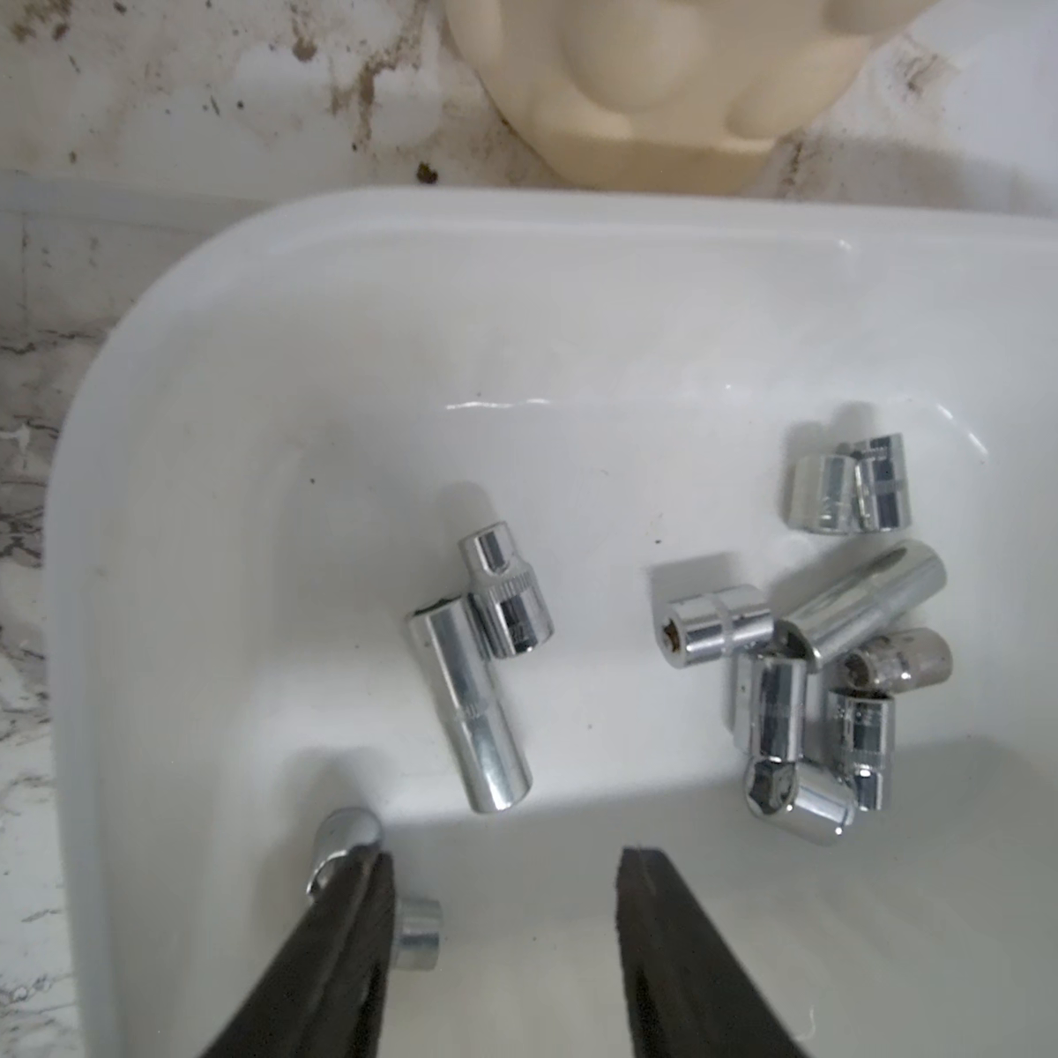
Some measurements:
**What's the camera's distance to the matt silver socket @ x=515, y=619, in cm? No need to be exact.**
14 centimetres

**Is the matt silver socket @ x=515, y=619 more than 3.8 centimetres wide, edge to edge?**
no

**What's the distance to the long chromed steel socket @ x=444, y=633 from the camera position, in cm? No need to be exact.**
14 centimetres

